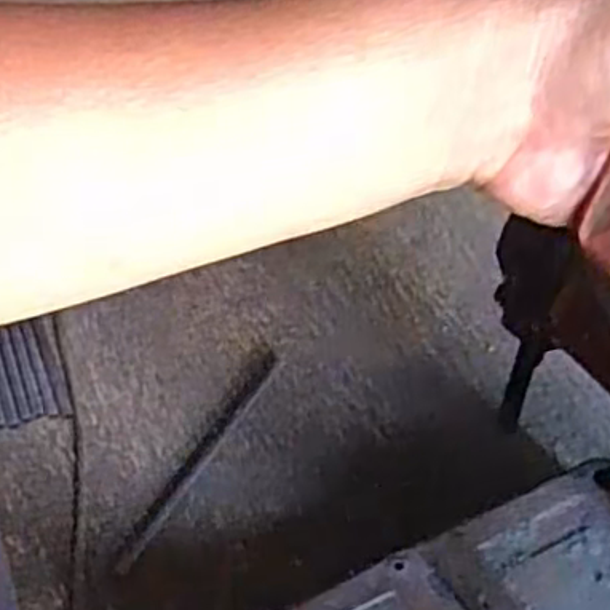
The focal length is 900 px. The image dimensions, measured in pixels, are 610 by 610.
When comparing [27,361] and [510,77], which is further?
[27,361]

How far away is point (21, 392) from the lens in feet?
2.755

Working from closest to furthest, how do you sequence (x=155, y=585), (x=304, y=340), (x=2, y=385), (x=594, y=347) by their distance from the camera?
1. (x=594, y=347)
2. (x=155, y=585)
3. (x=2, y=385)
4. (x=304, y=340)

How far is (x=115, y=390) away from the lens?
855 millimetres

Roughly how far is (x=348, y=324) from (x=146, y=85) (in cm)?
71.7

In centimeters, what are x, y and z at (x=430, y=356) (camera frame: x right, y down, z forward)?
(12.5, 5.5, 93.1)

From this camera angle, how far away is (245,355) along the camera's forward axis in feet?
2.952

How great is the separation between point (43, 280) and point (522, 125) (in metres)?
0.144

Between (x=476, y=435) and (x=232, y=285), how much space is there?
0.297m

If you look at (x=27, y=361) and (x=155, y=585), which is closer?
(x=155, y=585)

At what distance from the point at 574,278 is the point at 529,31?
0.265 metres

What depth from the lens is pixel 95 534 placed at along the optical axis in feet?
2.439

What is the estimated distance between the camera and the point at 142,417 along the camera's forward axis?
0.835m

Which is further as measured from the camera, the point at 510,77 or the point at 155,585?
the point at 155,585

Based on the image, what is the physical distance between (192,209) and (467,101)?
3.16 inches

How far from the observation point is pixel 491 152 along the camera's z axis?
0.855ft

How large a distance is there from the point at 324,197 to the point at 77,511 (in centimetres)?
56.8

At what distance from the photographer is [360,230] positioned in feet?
3.384

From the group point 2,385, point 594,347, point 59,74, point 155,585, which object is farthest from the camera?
point 2,385

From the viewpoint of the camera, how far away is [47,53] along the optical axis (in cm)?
24.6

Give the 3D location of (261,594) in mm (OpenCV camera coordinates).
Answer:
(-36, 239, 721)

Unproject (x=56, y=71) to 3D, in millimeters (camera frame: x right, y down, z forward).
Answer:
(-66, -62, 244)

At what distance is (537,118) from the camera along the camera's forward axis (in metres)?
0.253
